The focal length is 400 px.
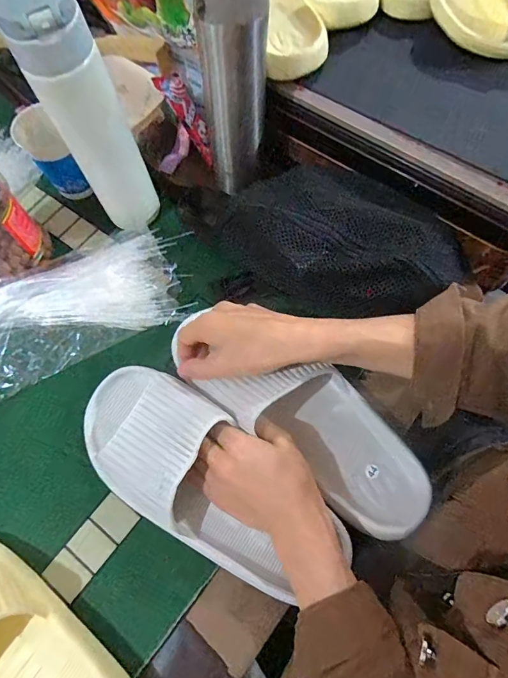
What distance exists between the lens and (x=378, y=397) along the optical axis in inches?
15.87

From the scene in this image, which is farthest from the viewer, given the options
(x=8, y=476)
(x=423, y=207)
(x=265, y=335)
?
(x=423, y=207)

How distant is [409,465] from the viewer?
1.159 feet

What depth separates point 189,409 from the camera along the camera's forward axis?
33.6 cm

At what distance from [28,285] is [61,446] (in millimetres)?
186

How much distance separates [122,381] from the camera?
39.8 centimetres

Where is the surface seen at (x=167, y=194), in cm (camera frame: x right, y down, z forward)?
(-10.6, -17.5, 52.2)

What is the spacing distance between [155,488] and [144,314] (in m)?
0.193

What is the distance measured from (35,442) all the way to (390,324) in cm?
36.1

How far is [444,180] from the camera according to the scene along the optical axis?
0.403 m

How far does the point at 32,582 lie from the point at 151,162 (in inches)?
19.21

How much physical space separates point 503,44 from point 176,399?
47.8 centimetres

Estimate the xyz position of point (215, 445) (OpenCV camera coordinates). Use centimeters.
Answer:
(-3.2, 9.2, 33.2)

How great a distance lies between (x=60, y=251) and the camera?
0.508m

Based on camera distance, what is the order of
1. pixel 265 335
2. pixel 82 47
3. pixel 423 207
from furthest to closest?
1. pixel 423 207
2. pixel 82 47
3. pixel 265 335

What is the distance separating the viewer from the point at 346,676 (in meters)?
0.250

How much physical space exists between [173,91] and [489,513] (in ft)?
1.776

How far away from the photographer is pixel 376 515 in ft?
1.122

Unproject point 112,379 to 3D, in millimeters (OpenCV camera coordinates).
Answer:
(-142, 45, 407)

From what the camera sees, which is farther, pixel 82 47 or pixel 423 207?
pixel 423 207

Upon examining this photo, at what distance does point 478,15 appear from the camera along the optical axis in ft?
1.431

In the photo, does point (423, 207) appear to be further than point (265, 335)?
Yes
